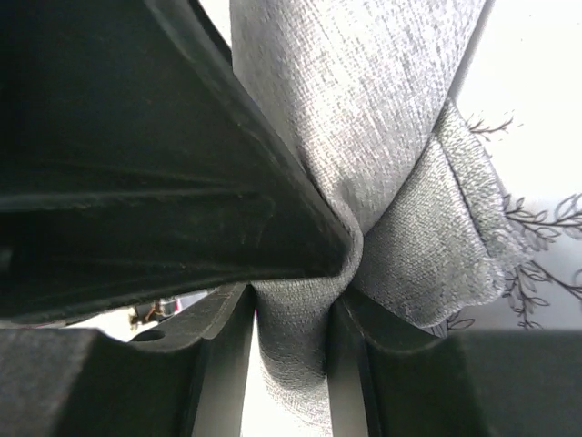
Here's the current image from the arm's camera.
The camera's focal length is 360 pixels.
Of the two, the point at x=450, y=245 and the point at x=555, y=206, the one nearest the camera is the point at x=555, y=206.
Checking the point at x=347, y=359 against the point at x=65, y=218, the farther from the camera turns out to be the point at x=347, y=359.
Between the point at x=285, y=318 and the point at x=549, y=126, the object deeper in the scene is the point at x=285, y=318.
The camera's distance to the point at x=384, y=66 comes out to 3.1 inches.
The distance of the point at x=65, y=218 from the point at x=549, y=126 is about 3.7 inches.
